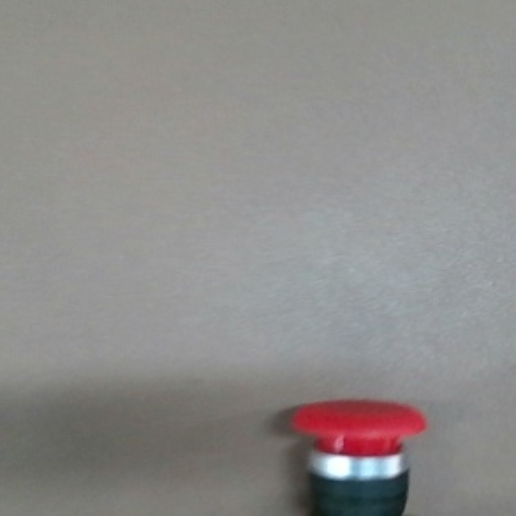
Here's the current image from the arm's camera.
Compute the depth of the red button located at 358,428 in camera coordinates. [meters] -> 0.182
What does the red button located at 358,428 measure lengthwise? [meters] -> 0.035
